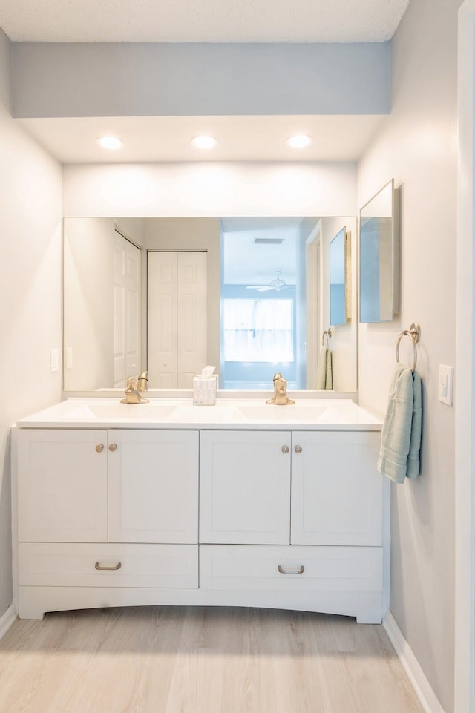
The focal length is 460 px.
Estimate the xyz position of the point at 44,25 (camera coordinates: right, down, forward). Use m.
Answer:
(-0.77, -1.31, 1.83)

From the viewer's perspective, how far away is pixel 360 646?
5.93 feet

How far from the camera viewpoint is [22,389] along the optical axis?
2070mm

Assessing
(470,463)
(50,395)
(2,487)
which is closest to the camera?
(470,463)

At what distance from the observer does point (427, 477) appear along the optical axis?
153 cm

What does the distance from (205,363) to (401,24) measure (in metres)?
1.70

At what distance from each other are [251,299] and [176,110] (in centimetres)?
96

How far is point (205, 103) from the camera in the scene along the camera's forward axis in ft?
6.31

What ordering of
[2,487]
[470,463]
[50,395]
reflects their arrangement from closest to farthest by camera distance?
[470,463]
[2,487]
[50,395]

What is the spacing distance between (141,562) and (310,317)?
56.8 inches

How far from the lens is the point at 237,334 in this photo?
2.48 m

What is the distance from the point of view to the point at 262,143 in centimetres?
220

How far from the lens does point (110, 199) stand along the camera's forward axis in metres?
2.47

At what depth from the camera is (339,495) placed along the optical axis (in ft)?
6.30

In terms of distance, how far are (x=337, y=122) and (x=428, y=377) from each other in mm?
1184

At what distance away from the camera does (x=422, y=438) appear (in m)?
1.58

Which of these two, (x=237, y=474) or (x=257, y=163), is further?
(x=257, y=163)

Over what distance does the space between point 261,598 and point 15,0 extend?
2.50 m

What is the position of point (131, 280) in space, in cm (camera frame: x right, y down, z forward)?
(-57, -41, 248)

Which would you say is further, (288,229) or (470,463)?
(288,229)

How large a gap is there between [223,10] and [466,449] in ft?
5.76

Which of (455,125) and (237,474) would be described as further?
(237,474)

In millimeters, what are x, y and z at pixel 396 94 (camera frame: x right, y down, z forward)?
(630, -1037, 1827)
